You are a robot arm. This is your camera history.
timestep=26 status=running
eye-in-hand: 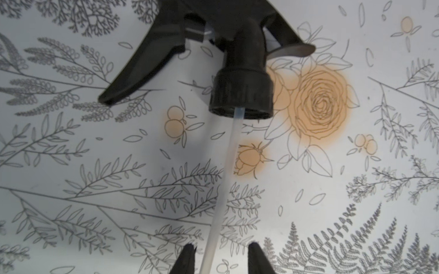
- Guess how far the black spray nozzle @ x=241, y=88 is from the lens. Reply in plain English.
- Along the camera's viewing axis, the black spray nozzle @ x=241, y=88 is 82 mm out.
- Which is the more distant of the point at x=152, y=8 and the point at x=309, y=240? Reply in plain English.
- Looking at the point at x=152, y=8 and the point at x=309, y=240, the one further back is the point at x=309, y=240.
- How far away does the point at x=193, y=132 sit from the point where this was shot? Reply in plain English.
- The point at x=193, y=132 has a depth from the camera of 109 mm.
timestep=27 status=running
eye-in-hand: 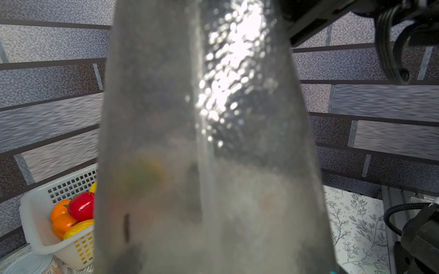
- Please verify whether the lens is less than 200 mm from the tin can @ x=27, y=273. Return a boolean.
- false
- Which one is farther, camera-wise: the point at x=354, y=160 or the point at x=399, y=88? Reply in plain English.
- Comparing the point at x=354, y=160 with the point at x=399, y=88, the object at greater depth is the point at x=354, y=160.
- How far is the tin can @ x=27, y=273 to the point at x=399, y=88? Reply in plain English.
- The tin can @ x=27, y=273 and the point at x=399, y=88 are 861 mm apart.
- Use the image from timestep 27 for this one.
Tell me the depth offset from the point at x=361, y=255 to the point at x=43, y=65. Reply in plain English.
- With the point at x=361, y=255 set to zero depth, the point at x=43, y=65 sits at 108 mm.
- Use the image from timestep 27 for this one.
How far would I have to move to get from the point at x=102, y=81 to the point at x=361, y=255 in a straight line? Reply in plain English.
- A string stretched from the point at x=102, y=81 to the point at x=361, y=255 would measure 779 mm.
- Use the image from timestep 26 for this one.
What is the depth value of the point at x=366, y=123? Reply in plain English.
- The point at x=366, y=123 has a depth from the camera of 129 mm.
